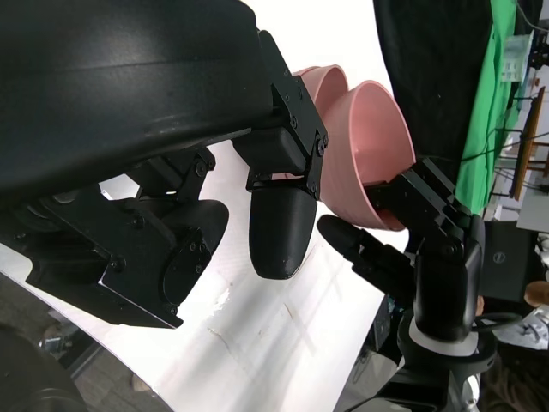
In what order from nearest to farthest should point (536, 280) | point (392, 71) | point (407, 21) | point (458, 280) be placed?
point (458, 280) < point (407, 21) < point (392, 71) < point (536, 280)

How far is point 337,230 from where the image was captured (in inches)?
10.09

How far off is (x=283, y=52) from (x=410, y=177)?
20.2 cm

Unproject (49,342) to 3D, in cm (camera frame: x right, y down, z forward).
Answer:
(-54.5, 32.3, 79.8)

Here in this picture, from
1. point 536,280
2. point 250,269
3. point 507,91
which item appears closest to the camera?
point 250,269

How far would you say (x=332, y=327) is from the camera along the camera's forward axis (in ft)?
1.878

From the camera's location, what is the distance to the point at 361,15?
455 mm

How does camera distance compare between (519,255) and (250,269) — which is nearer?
(250,269)

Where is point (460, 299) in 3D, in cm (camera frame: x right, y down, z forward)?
(11.8, 6.1, 22.1)

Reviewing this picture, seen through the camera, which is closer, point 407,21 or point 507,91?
point 407,21

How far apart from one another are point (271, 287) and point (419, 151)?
0.782 meters

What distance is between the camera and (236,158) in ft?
1.025

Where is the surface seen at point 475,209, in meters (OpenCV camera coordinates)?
(0.631, 0.012, 1.084)

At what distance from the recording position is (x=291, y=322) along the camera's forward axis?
0.455 m

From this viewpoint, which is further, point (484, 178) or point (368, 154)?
point (484, 178)

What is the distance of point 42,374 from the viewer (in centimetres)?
41.4

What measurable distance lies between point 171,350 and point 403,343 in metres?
0.191

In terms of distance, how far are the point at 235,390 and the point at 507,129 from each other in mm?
1226

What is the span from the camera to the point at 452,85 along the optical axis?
827mm

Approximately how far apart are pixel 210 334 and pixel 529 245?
4.814 ft

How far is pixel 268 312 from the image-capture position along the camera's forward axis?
40.4cm

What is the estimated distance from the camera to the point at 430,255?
219mm

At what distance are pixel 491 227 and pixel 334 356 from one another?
3.879ft
